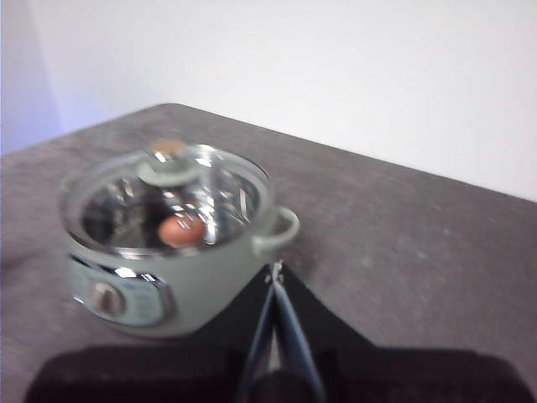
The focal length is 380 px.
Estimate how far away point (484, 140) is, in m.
0.71
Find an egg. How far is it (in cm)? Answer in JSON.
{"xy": [181, 230], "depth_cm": 46.7}
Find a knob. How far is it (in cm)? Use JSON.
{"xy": [106, 300], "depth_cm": 36.8}
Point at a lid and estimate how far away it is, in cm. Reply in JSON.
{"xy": [211, 185], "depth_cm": 52.6}
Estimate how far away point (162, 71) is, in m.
1.07
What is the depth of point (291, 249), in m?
0.57
